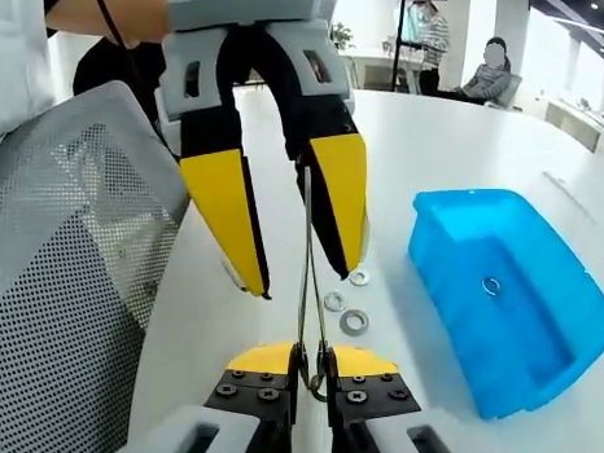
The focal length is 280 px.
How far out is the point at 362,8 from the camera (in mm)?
2882

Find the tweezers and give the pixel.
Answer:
(311, 320)

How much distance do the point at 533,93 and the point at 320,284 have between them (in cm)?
356.3

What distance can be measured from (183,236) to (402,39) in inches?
77.99

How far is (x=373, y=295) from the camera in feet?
0.606

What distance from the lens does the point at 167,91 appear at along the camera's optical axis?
8.9 centimetres

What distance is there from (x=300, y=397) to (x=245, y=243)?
105 mm

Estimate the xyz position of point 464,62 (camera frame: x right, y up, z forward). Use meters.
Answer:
(2.568, 2.632, 3.231)

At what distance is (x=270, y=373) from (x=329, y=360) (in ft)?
0.088

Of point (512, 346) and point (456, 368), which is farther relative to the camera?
point (456, 368)

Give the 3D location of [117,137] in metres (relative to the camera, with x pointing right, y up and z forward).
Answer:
(-0.186, 0.087, 0.219)

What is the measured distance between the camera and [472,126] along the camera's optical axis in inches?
19.83

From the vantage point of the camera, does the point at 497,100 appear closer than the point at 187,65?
No

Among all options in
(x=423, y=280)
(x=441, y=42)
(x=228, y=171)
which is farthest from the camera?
(x=441, y=42)

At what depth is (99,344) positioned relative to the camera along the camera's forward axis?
142 mm

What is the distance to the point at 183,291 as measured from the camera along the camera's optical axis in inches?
7.37

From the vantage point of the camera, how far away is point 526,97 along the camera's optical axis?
215.4 centimetres

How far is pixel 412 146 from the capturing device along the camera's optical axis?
1.262 ft
